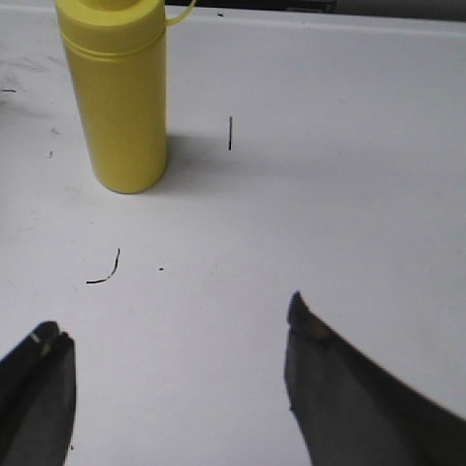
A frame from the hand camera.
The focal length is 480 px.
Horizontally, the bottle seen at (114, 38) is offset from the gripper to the left.
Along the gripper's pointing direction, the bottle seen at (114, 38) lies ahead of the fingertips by 177 mm.
